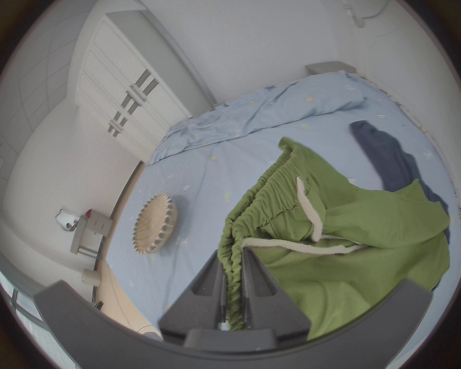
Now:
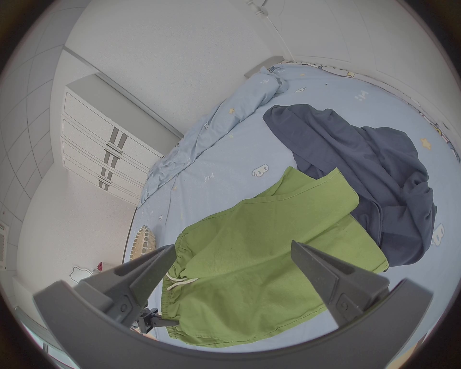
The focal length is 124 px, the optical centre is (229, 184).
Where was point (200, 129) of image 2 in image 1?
[262, 103]
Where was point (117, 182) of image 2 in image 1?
[129, 131]
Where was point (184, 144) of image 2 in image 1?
[231, 112]
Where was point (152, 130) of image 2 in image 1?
[187, 85]
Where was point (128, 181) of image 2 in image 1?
[142, 132]
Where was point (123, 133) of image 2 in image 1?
[155, 79]
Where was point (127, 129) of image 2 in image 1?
[161, 77]
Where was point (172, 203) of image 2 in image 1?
[208, 176]
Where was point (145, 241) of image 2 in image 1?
[167, 216]
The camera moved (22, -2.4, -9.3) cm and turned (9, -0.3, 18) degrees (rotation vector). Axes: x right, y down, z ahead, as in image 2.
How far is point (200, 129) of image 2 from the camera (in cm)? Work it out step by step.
Match in image 1: (262, 103)
Lens distortion: too large to triangulate
Estimated depth ≈ 69.4 cm
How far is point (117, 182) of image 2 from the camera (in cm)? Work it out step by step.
Match in image 1: (129, 131)
Lens distortion: too large to triangulate
Estimated depth ≈ 155.9 cm
